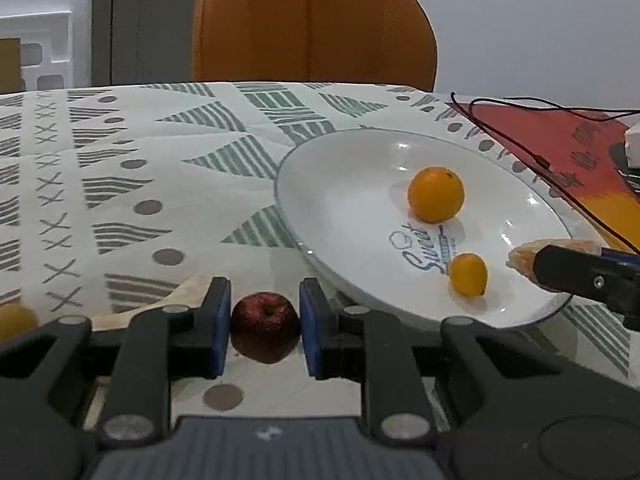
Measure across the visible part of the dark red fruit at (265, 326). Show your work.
Actual size ≈ 2.0 cm
Edge pixels: (265, 292), (265, 363)
Size in pixels = 363 - 292 = 71 px
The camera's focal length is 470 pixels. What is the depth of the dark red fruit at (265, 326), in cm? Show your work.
Depth = focal length * actual size / size in pixels = 470 * 2.0 / 71 = 13.2 cm
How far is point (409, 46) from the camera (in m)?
0.821
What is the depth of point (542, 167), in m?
0.461
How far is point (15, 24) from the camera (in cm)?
138.9
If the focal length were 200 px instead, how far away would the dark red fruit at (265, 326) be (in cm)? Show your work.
Depth = focal length * actual size / size in pixels = 200 * 2.0 / 71 = 5.6 cm
